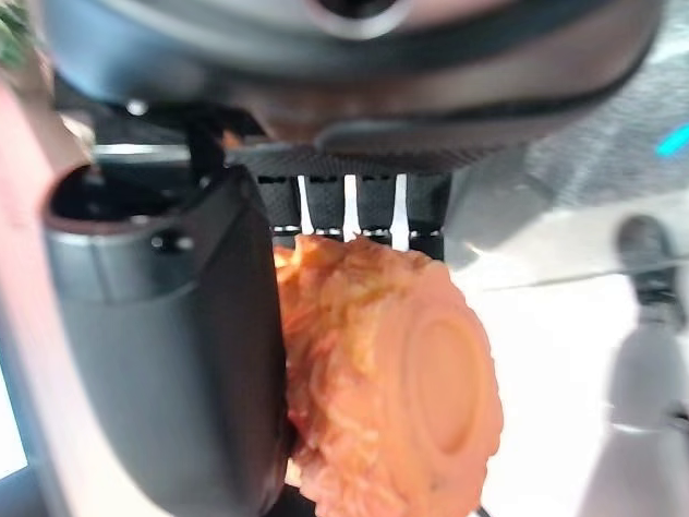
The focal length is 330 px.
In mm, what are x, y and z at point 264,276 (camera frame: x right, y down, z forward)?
(-16, 4, 66)

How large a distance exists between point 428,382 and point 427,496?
28mm

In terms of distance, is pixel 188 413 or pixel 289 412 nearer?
pixel 188 413

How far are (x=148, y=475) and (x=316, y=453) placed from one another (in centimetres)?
3.7

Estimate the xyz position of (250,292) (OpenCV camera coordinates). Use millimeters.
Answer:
(-18, 6, 61)

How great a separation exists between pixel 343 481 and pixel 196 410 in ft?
0.148

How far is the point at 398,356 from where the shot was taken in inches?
3.24

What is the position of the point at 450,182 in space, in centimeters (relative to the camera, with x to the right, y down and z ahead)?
(4.3, -3.1, 13.4)

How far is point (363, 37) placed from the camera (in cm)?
4.0

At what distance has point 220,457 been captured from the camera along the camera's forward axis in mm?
59

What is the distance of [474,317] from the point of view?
105mm

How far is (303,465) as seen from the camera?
82 mm

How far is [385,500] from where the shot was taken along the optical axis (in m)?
0.077

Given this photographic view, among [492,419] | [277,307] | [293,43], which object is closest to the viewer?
[293,43]

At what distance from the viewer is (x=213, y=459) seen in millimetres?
59

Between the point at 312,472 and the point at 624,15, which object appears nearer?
the point at 624,15

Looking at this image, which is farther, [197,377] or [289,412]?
[289,412]

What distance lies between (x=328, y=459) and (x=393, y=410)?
2.0 centimetres

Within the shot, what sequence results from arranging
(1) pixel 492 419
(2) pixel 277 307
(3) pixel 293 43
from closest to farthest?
(3) pixel 293 43, (2) pixel 277 307, (1) pixel 492 419

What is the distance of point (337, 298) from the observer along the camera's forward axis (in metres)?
0.087

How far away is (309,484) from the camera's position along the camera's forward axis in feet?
0.267

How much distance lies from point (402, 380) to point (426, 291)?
26 mm

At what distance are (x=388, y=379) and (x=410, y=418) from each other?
1.2 centimetres
